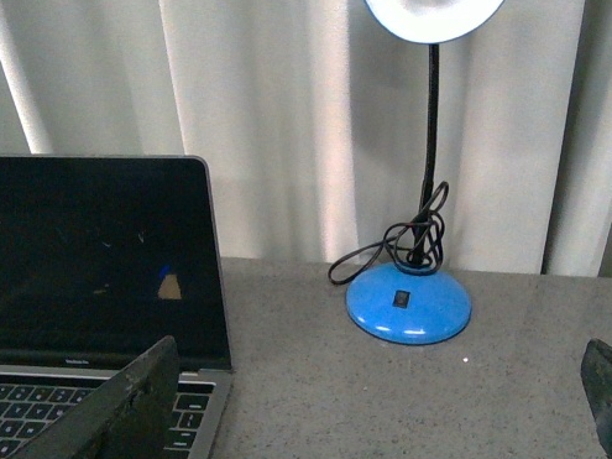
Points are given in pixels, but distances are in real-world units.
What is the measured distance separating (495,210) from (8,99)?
0.595 m

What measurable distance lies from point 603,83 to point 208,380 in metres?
0.491

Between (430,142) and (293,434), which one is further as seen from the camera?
(430,142)

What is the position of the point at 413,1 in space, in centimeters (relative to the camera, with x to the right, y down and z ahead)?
(8.4, -17.7, 38.1)

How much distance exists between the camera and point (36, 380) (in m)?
0.470

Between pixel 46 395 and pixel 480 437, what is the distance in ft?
1.258

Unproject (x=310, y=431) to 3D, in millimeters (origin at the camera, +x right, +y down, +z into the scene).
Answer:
(4, 169, 409)

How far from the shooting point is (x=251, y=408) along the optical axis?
0.433 m

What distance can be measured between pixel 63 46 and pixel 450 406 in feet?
1.841

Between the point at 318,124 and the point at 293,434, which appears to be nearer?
the point at 293,434

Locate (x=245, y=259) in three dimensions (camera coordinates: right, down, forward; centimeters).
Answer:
(-7.9, 3.9, 65.3)

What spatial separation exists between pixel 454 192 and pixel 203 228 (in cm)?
31.8

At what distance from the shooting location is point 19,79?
0.562 meters

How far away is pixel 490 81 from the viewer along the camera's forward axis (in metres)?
0.500

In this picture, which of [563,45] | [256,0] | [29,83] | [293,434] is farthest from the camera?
[29,83]

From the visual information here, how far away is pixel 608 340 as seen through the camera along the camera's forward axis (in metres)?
0.491

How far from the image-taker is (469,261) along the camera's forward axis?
24.22 inches

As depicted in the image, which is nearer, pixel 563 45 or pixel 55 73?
pixel 563 45

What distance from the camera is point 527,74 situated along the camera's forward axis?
19.18 inches

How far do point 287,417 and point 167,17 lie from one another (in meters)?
0.405

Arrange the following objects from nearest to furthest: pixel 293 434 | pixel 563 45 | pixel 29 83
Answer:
pixel 293 434, pixel 563 45, pixel 29 83

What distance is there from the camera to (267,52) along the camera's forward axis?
546 mm

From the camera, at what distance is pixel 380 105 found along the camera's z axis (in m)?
0.543
